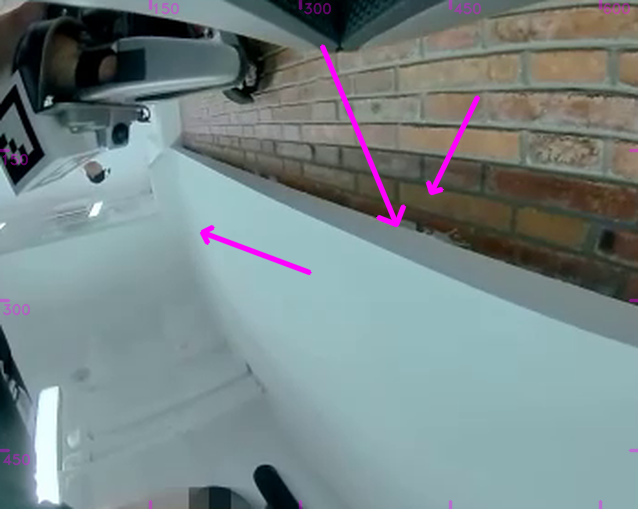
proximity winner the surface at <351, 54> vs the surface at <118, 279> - the surface at <351, 54>
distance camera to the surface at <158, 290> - 2985 mm
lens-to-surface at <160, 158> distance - 2520 mm
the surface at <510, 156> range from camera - 346 mm
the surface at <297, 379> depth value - 1006 mm
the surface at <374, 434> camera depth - 675 mm
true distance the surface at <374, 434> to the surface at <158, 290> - 2998 mm
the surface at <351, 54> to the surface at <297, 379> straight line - 1038 mm
